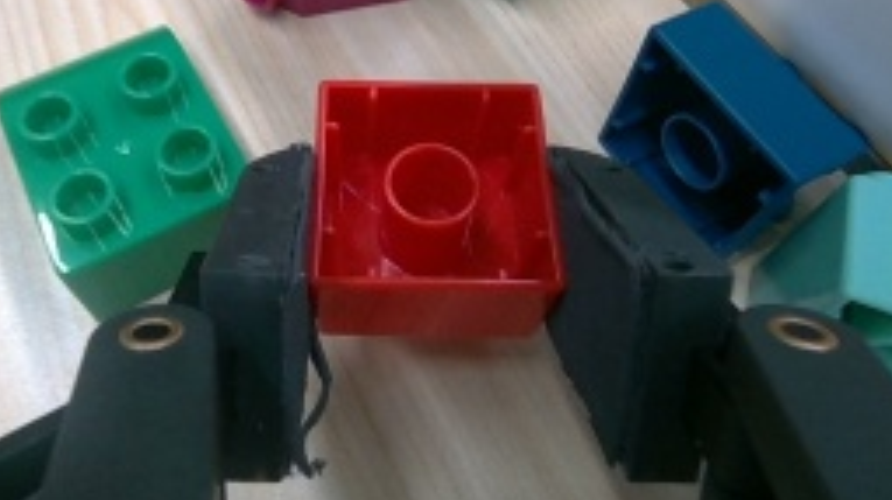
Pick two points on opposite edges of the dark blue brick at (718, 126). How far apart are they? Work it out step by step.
Real span ≈ 3.1 cm
Opposite edges: (639, 53), (793, 196)
Apparent span = sqrt((793 - 639)^2 + (196 - 53)^2) = 210 px
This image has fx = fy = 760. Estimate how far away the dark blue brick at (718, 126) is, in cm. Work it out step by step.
Distance from the camera = focal length * real span / apparent span = 760 * 3.1 / 210 = 11.2 cm
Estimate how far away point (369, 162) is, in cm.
11.2
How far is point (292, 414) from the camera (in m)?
0.077
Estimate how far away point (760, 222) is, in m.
0.110
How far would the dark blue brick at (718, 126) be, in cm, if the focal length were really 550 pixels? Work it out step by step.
Distance from the camera = focal length * real span / apparent span = 550 * 3.1 / 210 = 8.1 cm
